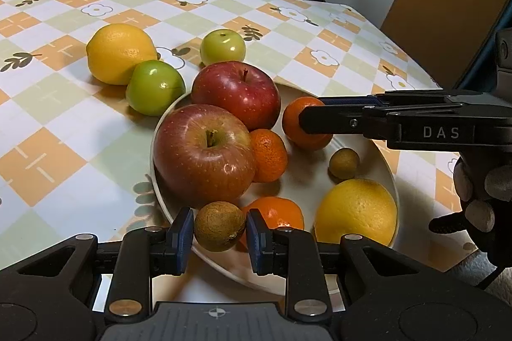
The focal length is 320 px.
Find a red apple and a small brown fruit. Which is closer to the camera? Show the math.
Red apple: pixel (239, 87), depth ≈ 21.9 cm
Small brown fruit: pixel (220, 222), depth ≈ 14.2 cm
Depths: 14.2 < 21.9
Closer to the camera: small brown fruit
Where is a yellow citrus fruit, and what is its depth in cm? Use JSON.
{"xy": [117, 48], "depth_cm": 25.0}
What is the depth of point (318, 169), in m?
0.258
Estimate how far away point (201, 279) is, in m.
0.177
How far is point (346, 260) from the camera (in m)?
0.084
